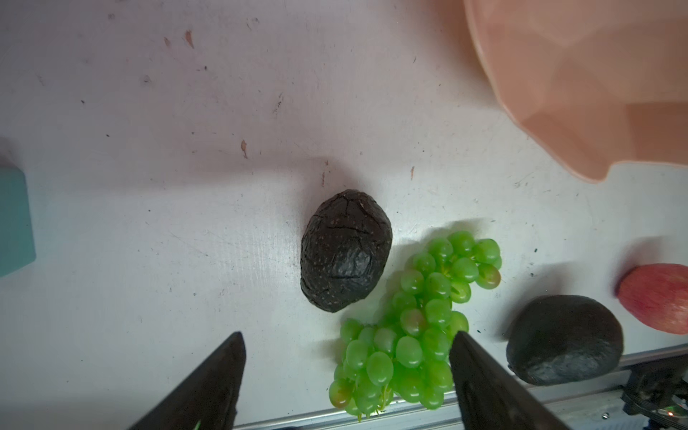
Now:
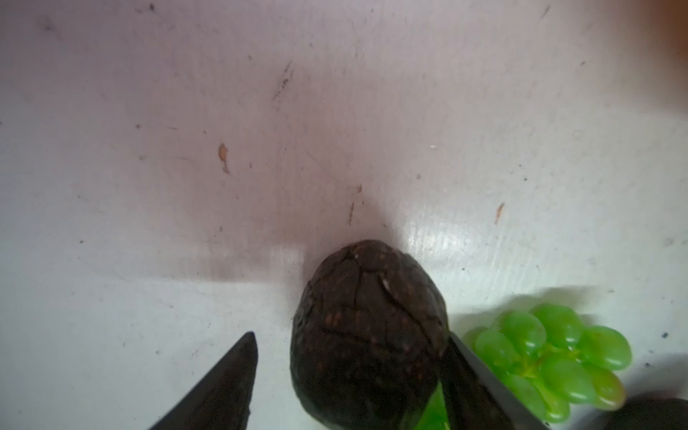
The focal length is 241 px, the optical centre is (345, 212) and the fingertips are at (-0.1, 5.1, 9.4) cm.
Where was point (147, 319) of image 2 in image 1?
[189, 266]
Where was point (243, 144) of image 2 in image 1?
[256, 140]
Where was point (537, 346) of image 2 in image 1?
[448, 256]
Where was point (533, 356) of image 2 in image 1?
[447, 262]
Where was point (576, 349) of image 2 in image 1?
[471, 255]
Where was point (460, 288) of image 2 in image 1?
[397, 225]
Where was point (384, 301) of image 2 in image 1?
[361, 212]
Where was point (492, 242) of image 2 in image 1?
[412, 192]
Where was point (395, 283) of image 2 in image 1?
[366, 205]
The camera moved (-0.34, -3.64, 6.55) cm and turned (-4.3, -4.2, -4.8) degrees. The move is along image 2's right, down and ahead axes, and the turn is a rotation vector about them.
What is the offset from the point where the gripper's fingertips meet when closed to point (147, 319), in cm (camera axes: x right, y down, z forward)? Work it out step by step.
In image 1: (189, 266)
Lens distortion: small
Without the rotation = (189, 266) rotated by (4.3, 4.2, 4.8) degrees = (212, 234)
Disparity in y = 234 − 319 = -85 px
Pixels from centre = 234 − 212 = 22 px
Depth = (focal length × move down − pixels from centre × move ahead) / disparity = (241 × (-3.64) − 22 × 6.55) / (-85) = (-877.24 − 144.1) / (-85) = -1021.34 / (-85) = 12.0 cm
Right of the camera ≈ -9.9 cm
Down from the camera ≈ 5.0 cm
From the fingertips = (right, down, depth) − fingertips = (-9.9, 5.0, 12.0) − (-0.1, 5.1, 9.4) = (-9.8, -0.1, 2.6) cm
Between the fingers? no
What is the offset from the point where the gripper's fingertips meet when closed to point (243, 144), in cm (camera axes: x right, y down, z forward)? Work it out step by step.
In image 1: (256, 140)
Lens distortion: small
Without the rotation = (256, 140) rotated by (4.3, 4.2, 4.8) degrees = (281, 115)
Disparity in x = 281 − 243 = 38 px
Pixels from centre = 281 − 345 = -64 px
Depth = (focal length × move right − pixels from centre × move ahead) / disparity = (241 × (-0.34) − (-64) × 6.55) / 38 = (-81.94 − (-419.2)) / 38 = 337.26 / 38 = 8.9 cm
Right of the camera ≈ -3.8 cm
Down from the camera ≈ -2.3 cm
From the fingertips = (right, down, depth) − fingertips = (-3.8, -2.3, 8.9) − (-0.1, 5.1, 9.4) = (-3.7, -7.4, -0.5) cm
Between the fingers? no
